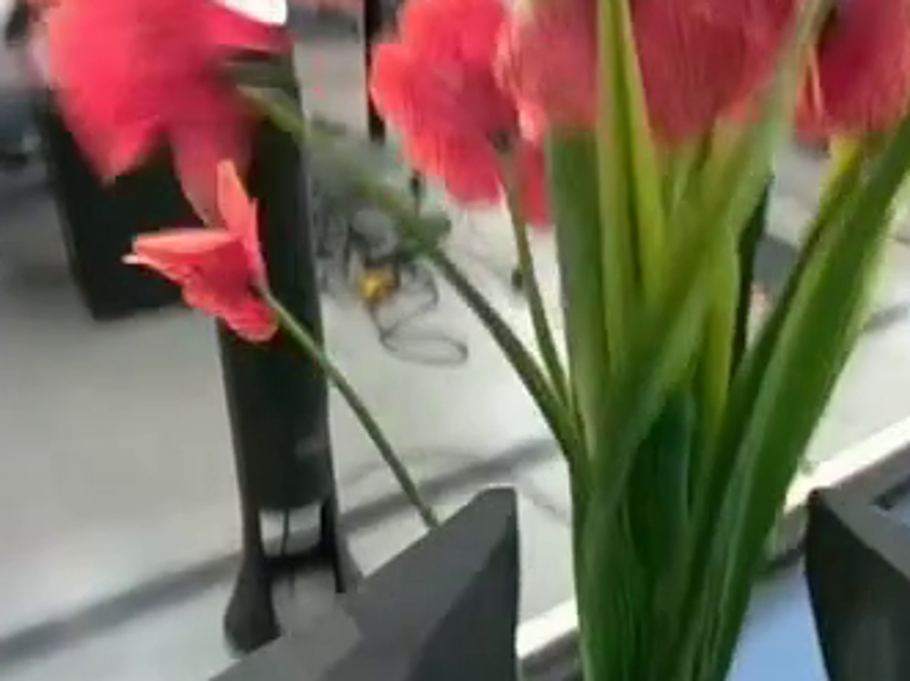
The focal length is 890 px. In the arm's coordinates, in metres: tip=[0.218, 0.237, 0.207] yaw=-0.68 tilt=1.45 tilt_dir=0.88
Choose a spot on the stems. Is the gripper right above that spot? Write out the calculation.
Stems: at (658, 418)
Spot straight below the gripper: (668, 526)
Offset right in the image: about -0.002 m
Offset up in the image: about 0.005 m
Image right, in the arm's axes = (cos(yaw), sin(yaw)) = (cos(-0.68), sin(-0.68)) = (0.778, -0.629)
Image up, in the arm's axes = (-sin(yaw), cos(yaw)) = (0.629, 0.778)
Move = offset right * image right + offset up * image up = -0.002 * (0.778, -0.629) + 0.005 * (0.629, 0.778) = (0.002, 0.005) m
Target = tip + move = (0.218, 0.237) + (0.002, 0.005) = (0.220, 0.242) m
Distance to move = sqrt(0.002^2 + 0.005^2) = 0.005 m
Lined up (within 0.02 m)? 0.005 < 0.02, so yes
